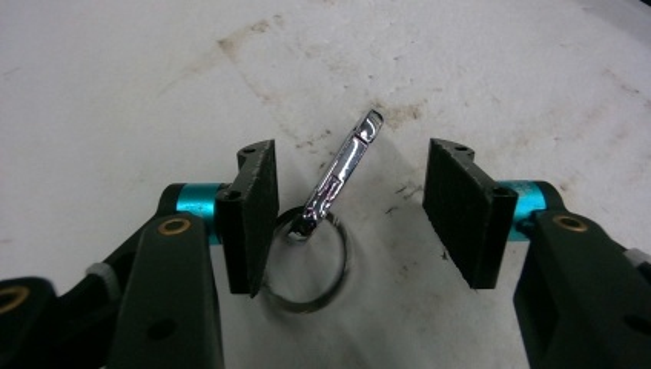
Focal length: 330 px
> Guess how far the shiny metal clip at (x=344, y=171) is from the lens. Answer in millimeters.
about 111 millimetres
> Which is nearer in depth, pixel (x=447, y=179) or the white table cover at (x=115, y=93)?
pixel (x=447, y=179)
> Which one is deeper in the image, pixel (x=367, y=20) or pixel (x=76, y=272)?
pixel (x=367, y=20)
